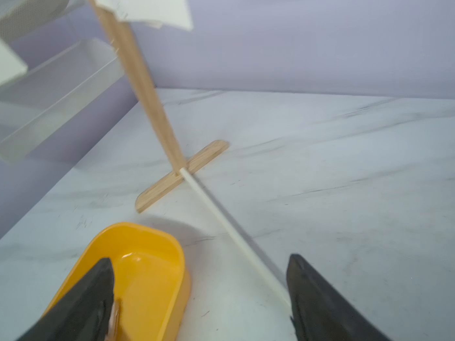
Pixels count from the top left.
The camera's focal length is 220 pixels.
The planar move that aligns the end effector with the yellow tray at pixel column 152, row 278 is 0.069 m left and 0.227 m down.
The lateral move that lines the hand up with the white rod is 0.084 m right.
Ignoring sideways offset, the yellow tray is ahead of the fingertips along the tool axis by 0.145 m.
